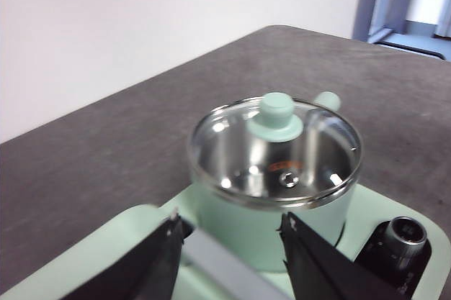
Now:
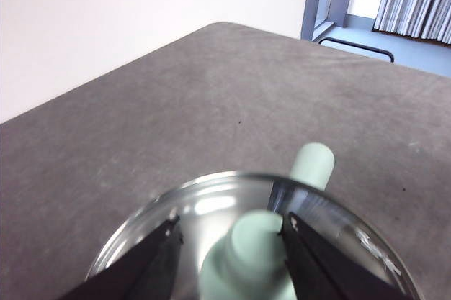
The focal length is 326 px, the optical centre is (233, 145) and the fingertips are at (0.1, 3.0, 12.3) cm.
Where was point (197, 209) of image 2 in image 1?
[245, 115]
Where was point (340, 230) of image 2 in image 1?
[327, 125]
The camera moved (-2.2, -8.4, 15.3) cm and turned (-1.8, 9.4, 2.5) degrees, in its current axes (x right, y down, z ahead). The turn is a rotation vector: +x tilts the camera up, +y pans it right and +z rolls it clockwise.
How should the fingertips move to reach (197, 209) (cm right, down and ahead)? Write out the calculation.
Match in image 1: (245, 115)
Lens distortion: small
Without the rotation = (245, 115) rotated by (1.8, -9.4, -2.5) degrees = (190, 105)
Parallax in y = 105 - 209 = -104 px
Pixels from centre = 105 - 145 = -40 px
Depth = (focal length * move down - pixels from centre * move ahead) / parallax = (326 * (-8.4) - (-40) * 15.3) / (-104) = (-2738.4 - (-612)) / (-104) = -2126.4 / (-104) = 20.4 cm
Right of the camera = (x - centre x) * depth / focal length = (197 - 233) * 20.4 / 326 = -2.3 cm
Down from the camera = (y - centre y) * depth / focal length = (209 - 145) * 20.4 / 326 = 4.0 cm
From the fingertips = (right, down, depth) - fingertips = (-2.3, 4.0, 20.4) - (0.1, 3.0, 12.3) = (-2.4, 1.0, 8.1) cm
Between the fingers? no
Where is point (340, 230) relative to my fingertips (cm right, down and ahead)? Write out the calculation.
Match in image 1: (327, 125)
Lens distortion: small
Without the rotation = (327, 125) rotated by (1.8, -9.4, -2.5) degrees = (270, 113)
Parallax in y = 113 - 230 = -117 px
Pixels from centre = 113 - 145 = -32 px
Depth = (focal length * move down - pixels from centre * move ahead) / parallax = (326 * (-8.4) - (-32) * 15.3) / (-117) = (-2738.4 - (-489.6)) / (-117) = -2248.8 / (-117) = 19.2 cm
Right of the camera = (x - centre x) * depth / focal length = (340 - 233) * 19.2 / 326 = 6.3 cm
Down from the camera = (y - centre y) * depth / focal length = (230 - 145) * 19.2 / 326 = 5.0 cm
From the fingertips = (right, down, depth) - fingertips = (6.3, 5.0, 19.2) - (0.1, 3.0, 12.3) = (6.2, 2.0, 6.9) cm
Between the fingers? no
